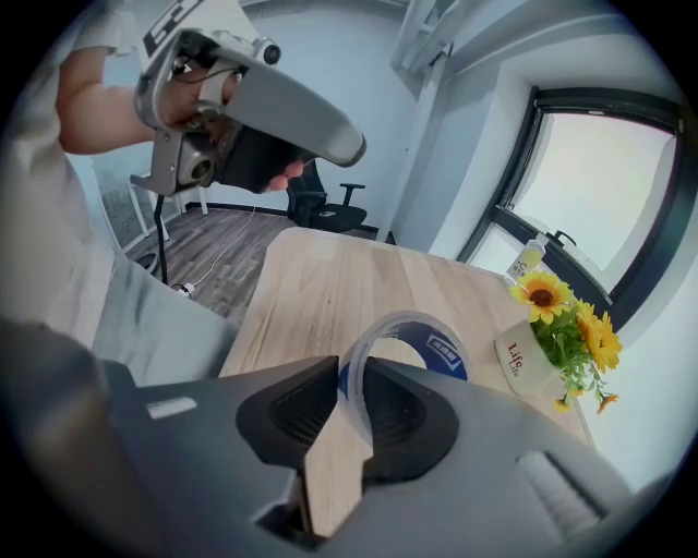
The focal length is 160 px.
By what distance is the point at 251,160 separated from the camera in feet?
0.336

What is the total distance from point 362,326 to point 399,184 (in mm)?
1586

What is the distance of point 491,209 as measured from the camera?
824mm

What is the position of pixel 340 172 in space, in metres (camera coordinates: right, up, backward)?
(-0.118, 1.209, -1.714)

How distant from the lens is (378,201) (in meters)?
1.896

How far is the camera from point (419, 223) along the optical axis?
1.349 metres

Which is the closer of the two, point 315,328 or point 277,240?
point 315,328

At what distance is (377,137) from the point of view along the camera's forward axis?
1.448 metres

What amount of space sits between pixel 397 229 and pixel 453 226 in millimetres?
1052

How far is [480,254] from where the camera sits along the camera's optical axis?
0.968 meters

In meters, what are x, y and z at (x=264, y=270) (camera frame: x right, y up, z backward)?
(-0.155, 0.011, -0.275)

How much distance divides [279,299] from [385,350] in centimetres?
17.0

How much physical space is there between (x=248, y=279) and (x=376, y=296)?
1283mm

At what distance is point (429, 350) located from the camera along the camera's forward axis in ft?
0.402

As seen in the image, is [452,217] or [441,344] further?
[452,217]

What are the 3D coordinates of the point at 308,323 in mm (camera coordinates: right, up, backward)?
(-59, -63, -217)

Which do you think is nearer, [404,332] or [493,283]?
[404,332]

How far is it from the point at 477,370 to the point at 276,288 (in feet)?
1.126

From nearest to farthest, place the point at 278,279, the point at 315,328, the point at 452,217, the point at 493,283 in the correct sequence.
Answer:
1. the point at 315,328
2. the point at 278,279
3. the point at 493,283
4. the point at 452,217

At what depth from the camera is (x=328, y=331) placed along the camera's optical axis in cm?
21.3

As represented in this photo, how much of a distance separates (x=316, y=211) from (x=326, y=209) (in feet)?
0.394

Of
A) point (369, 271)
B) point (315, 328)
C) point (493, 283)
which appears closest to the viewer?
point (315, 328)

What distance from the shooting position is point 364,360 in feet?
0.323
